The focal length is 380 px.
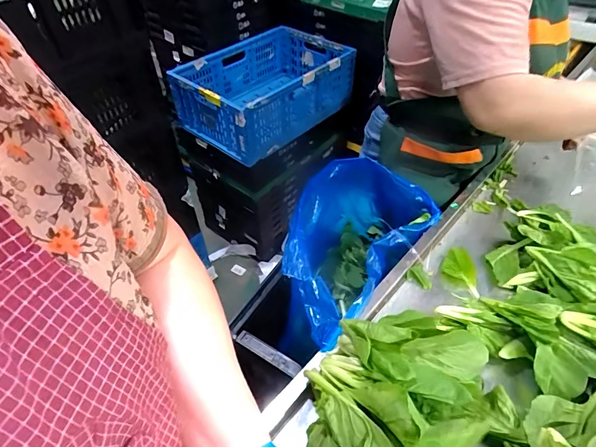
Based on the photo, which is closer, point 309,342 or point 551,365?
point 551,365

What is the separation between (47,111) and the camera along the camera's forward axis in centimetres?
21.3

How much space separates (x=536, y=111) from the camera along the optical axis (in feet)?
1.695

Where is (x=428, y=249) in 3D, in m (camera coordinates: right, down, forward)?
(0.238, 0.047, 0.683)

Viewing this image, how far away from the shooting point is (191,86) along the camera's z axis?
4.136ft

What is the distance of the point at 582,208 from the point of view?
0.791m

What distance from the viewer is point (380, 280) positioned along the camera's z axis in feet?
2.055

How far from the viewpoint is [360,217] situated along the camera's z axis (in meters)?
0.898

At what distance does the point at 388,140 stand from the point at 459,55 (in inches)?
11.58

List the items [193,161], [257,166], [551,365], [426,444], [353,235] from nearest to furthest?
1. [426,444]
2. [551,365]
3. [353,235]
4. [257,166]
5. [193,161]

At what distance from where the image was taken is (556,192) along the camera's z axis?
0.813 m

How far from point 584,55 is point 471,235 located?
3.216ft

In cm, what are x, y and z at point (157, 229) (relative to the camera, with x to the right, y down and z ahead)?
(-12.5, 0.5, 33.3)

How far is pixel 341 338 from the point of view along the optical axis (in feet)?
1.727

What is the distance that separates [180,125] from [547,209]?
4.079 feet

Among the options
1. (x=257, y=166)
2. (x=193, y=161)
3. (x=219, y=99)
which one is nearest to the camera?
(x=219, y=99)

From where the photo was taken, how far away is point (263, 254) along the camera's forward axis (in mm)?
1673

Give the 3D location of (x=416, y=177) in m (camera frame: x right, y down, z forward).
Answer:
(0.256, -0.100, 0.811)

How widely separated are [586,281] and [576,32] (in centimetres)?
106.4

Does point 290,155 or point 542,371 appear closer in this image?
point 542,371

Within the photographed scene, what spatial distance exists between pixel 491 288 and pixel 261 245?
110.4 cm

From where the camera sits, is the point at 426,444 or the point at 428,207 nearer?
the point at 426,444

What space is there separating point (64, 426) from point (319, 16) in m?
1.600
